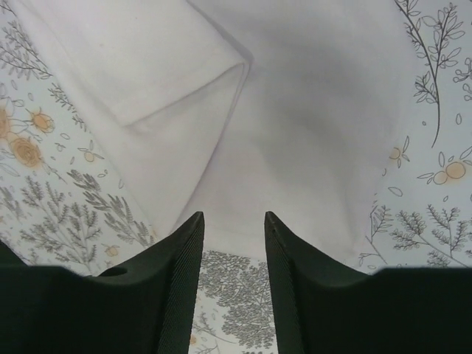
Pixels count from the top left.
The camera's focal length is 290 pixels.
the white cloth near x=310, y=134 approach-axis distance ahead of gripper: 0.075 m
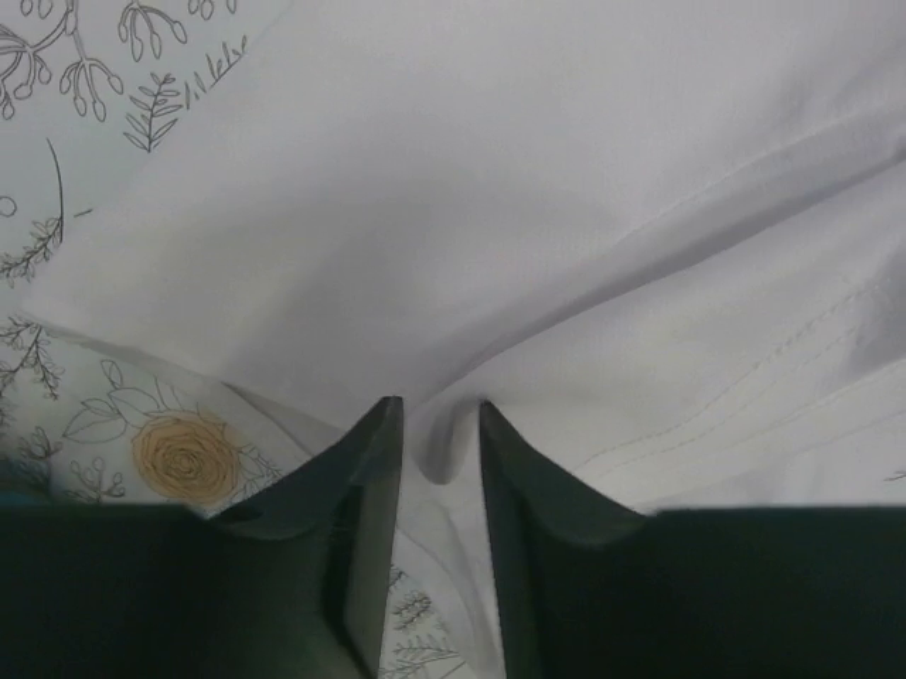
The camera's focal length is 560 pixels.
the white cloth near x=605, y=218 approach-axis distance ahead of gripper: 0.043 m
